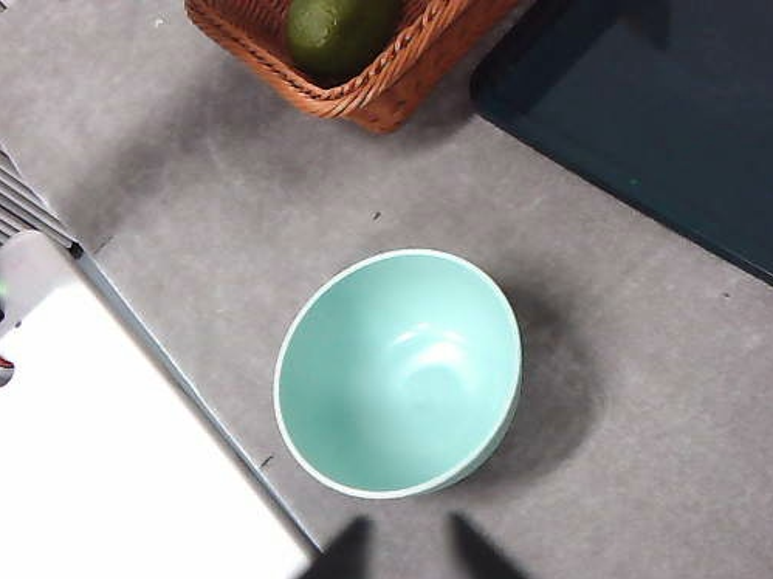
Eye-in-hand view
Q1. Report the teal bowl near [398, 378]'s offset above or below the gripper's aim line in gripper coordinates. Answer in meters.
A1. 0.064 m down.

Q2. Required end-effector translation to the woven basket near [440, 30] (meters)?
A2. 0.018 m to the right, 0.105 m up, 0.303 m forward.

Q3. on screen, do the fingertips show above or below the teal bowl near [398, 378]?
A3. Below.

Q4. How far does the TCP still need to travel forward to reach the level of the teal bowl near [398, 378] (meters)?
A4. Approximately 0.234 m.

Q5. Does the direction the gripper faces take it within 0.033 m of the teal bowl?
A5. No.

